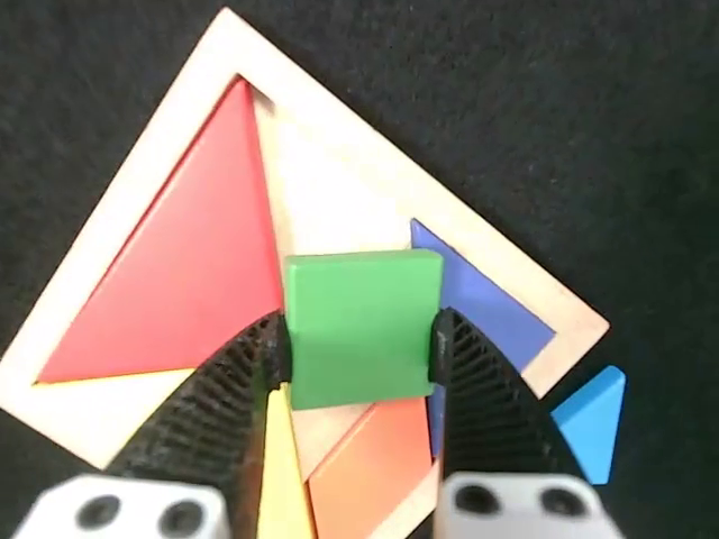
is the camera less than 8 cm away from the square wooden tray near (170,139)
no
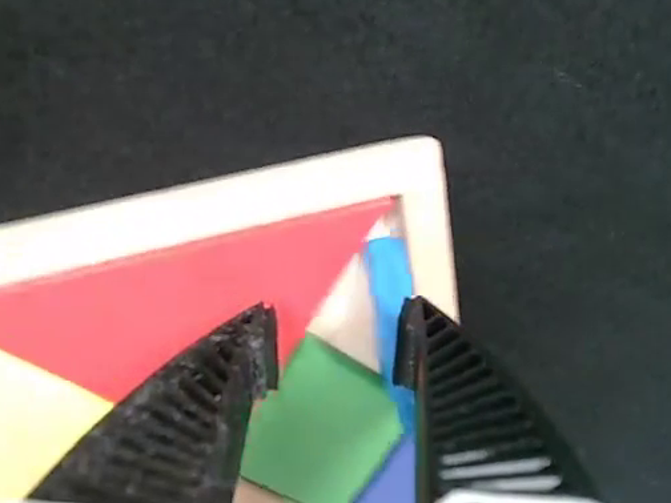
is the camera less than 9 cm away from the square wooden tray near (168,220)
no
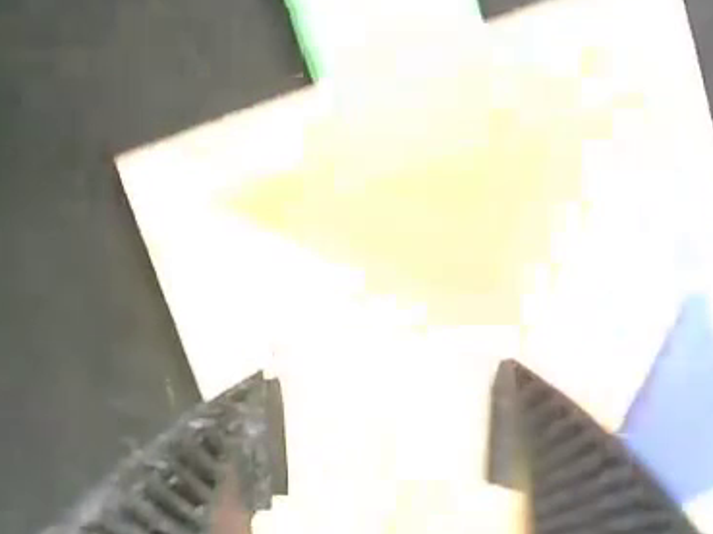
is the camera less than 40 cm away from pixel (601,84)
yes
